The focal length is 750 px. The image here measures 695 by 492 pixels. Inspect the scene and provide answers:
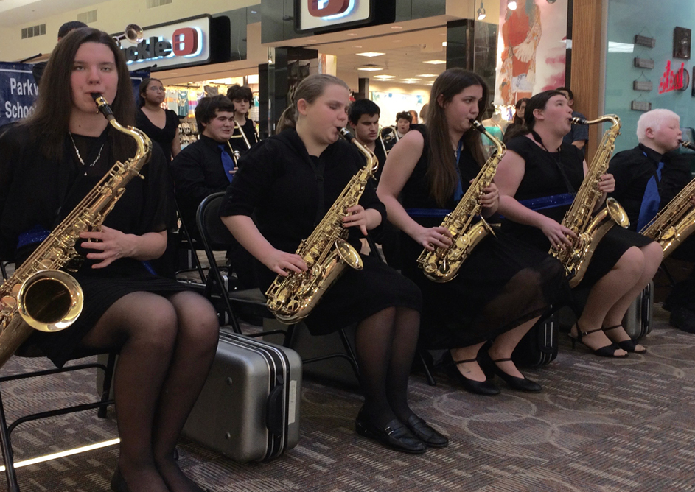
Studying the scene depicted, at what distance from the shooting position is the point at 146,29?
1589 centimetres

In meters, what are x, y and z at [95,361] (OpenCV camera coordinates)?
(-1.18, 0.54, 3.52)

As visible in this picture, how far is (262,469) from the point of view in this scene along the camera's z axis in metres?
2.39

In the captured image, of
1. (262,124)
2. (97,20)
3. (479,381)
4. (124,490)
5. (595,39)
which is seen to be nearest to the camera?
(124,490)

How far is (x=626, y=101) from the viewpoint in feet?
24.2

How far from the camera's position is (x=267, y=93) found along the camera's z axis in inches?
462

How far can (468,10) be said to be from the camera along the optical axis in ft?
28.8

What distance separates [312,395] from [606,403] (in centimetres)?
121

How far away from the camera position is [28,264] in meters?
2.10

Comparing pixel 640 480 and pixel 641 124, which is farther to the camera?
pixel 641 124

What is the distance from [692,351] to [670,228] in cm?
79

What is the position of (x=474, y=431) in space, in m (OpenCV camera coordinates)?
(0.46, 0.68, 2.76)

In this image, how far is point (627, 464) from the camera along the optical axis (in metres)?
2.48

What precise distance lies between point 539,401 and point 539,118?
4.50 feet

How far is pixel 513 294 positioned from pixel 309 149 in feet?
3.45

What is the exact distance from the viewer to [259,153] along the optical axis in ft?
9.10

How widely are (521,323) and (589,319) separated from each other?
0.86 m

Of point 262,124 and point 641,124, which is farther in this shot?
point 262,124

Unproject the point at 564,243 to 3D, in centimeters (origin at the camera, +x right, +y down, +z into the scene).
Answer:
(100, -1, 346)

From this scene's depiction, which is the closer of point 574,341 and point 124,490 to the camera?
point 124,490

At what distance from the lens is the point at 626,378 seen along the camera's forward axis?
346 centimetres

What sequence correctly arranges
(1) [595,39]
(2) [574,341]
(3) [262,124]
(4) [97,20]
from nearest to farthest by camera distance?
(2) [574,341] → (1) [595,39] → (3) [262,124] → (4) [97,20]

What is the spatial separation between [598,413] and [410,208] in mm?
1142
